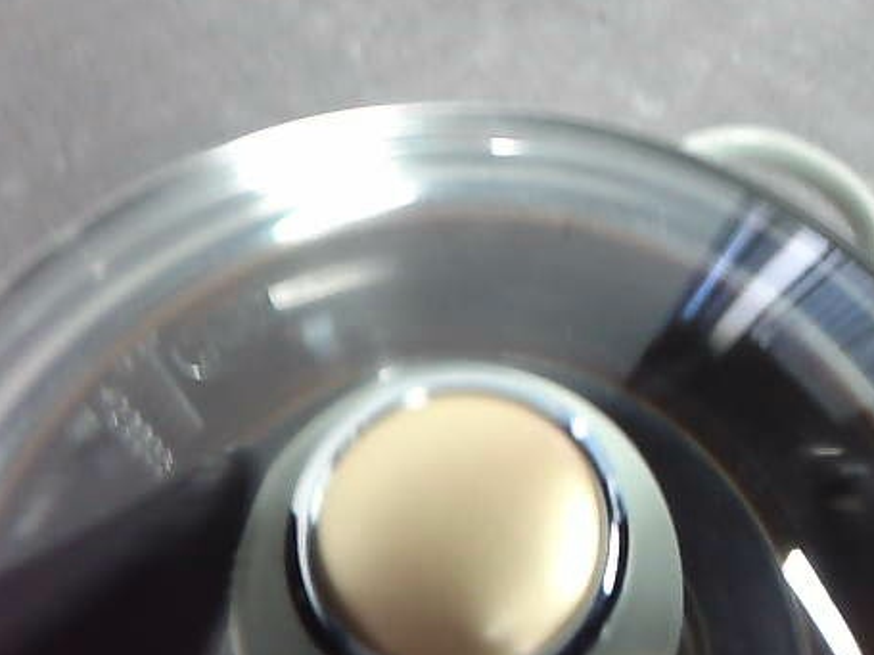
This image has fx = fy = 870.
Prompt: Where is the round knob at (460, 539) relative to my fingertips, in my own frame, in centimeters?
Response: left: 0.9 centimetres, then down: 0.1 centimetres, then back: 1.5 centimetres

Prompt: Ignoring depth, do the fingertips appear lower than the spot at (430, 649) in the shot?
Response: no

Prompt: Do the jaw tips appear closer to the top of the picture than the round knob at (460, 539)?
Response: yes

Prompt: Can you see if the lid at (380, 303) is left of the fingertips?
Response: yes

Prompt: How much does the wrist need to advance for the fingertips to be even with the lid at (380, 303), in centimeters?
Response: ~9.4 centimetres

